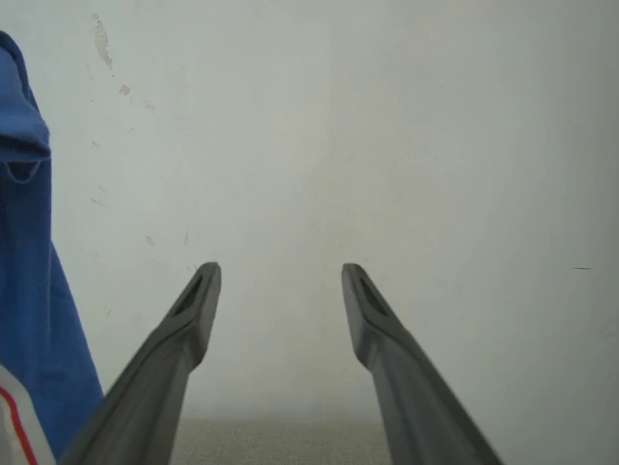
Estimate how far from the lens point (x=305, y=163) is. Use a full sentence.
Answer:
Relative to the camera, point (x=305, y=163) sits at a depth of 0.515 m.
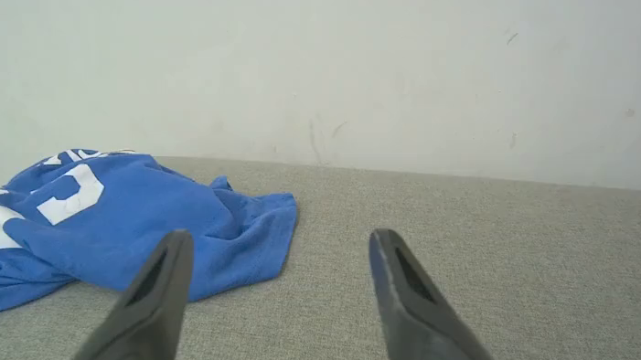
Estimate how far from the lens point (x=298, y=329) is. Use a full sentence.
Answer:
Relative to the camera, point (x=298, y=329) sits at a depth of 0.280 m.
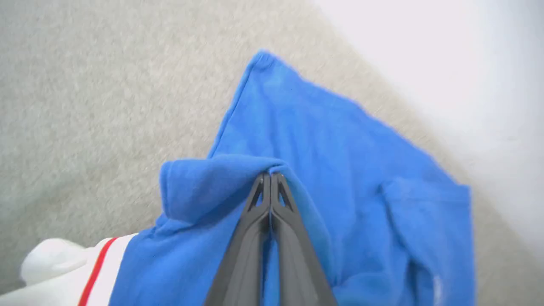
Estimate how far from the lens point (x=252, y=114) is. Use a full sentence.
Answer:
Relative to the camera, point (x=252, y=114) sits at a depth of 0.195 m.
